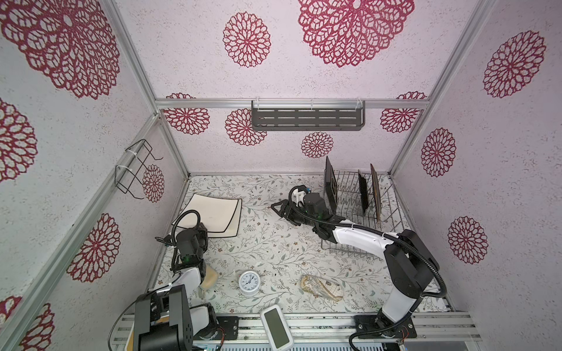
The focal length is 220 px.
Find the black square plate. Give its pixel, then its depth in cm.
(330, 186), 92.2 cm
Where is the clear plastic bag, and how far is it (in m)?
(320, 288), 0.815 m
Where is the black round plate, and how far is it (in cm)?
(363, 182), 95.3 cm
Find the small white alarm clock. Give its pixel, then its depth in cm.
(249, 282), 82.3 cm
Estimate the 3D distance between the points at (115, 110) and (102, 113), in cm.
7.1
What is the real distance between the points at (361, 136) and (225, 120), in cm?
68.1
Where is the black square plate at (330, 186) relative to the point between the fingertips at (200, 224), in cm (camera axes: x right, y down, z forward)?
54.2, -15.7, 2.8
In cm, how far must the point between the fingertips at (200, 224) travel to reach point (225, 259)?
18.1
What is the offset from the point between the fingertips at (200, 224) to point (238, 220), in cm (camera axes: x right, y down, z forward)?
13.3, -0.2, 13.5
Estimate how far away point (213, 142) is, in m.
1.11
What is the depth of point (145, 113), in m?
0.90
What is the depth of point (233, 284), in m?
0.86
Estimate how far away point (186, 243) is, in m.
0.66
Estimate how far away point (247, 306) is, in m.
0.81
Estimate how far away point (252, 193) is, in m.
1.15
